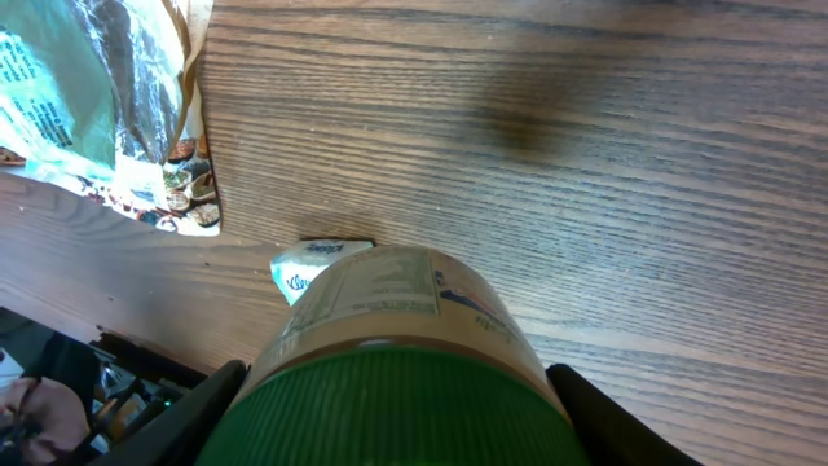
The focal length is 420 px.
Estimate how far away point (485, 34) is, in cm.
13.4
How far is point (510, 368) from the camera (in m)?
0.072
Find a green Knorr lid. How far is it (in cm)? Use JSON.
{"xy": [378, 405], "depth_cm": 5.8}
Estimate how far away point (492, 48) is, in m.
0.136
